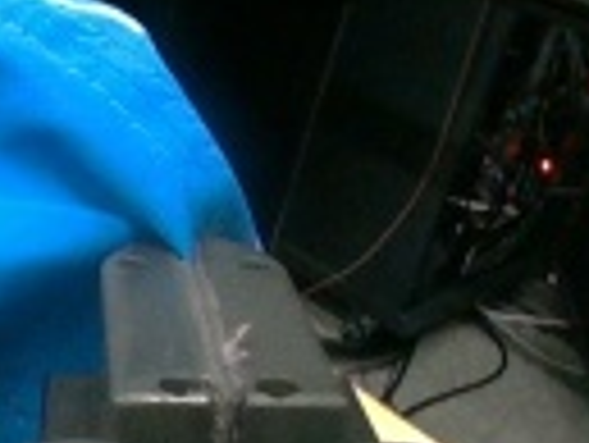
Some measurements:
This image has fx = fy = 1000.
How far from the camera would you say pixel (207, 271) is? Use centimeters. 11.7 cm.
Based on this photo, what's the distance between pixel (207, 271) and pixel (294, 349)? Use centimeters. 2.9 cm.
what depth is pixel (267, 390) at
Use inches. 3.3 in.
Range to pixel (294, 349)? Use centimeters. 9.1 cm.
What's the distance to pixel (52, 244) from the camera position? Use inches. 4.6 in.
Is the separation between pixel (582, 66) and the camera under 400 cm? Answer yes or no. Yes.
